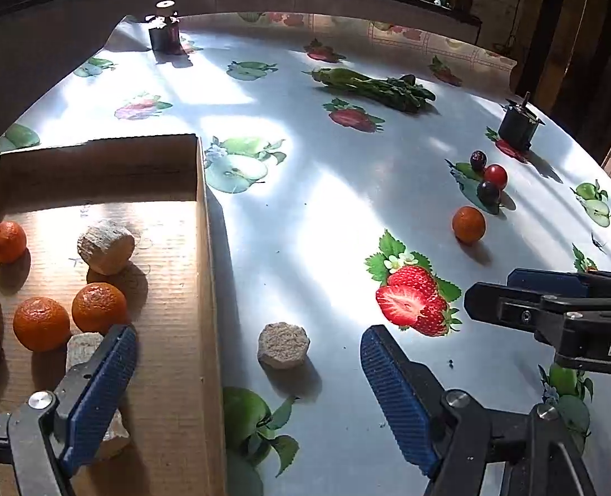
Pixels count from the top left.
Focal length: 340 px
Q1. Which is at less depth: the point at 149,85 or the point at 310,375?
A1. point at 310,375

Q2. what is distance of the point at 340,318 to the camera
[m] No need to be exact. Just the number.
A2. 0.22

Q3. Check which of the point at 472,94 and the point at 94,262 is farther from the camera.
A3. point at 472,94

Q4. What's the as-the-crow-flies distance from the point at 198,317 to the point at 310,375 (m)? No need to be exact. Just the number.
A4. 0.08

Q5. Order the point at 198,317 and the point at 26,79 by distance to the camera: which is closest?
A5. point at 198,317

